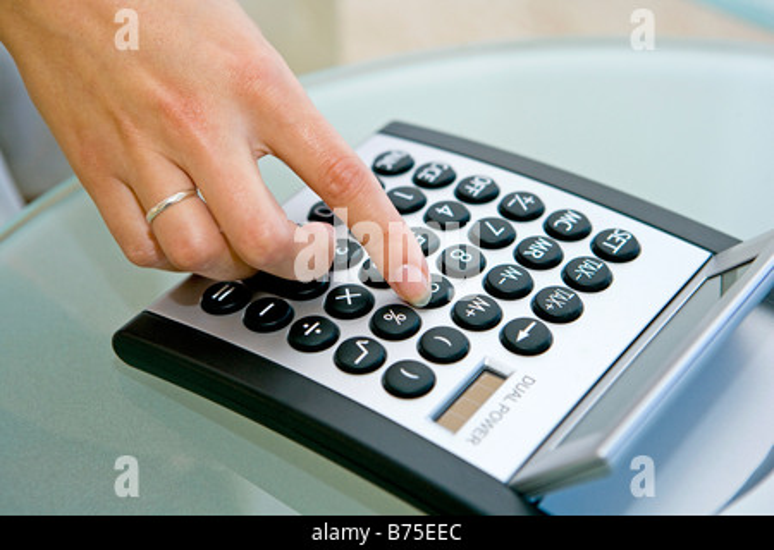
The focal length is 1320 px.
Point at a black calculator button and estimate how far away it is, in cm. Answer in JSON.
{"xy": [289, 286], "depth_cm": 40.5}
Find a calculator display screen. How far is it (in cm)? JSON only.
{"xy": [656, 354], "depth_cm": 37.1}
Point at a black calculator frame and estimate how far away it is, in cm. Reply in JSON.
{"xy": [346, 416], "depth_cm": 36.5}
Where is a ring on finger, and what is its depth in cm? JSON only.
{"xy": [171, 203], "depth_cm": 38.9}
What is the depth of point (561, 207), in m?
0.431
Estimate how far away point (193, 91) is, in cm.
38.6
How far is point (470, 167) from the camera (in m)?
0.451
